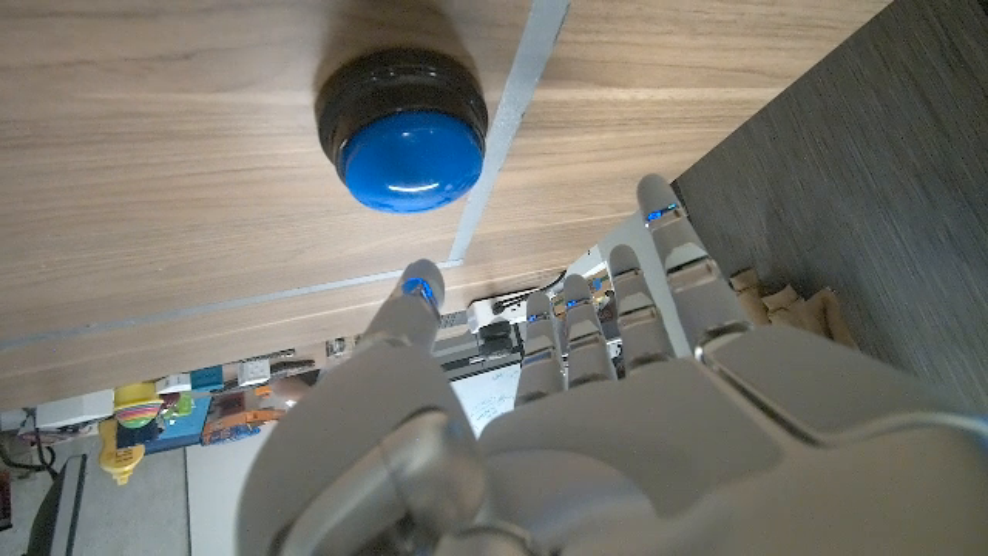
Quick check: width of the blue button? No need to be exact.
66 mm or so.

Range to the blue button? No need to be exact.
About 162 mm.

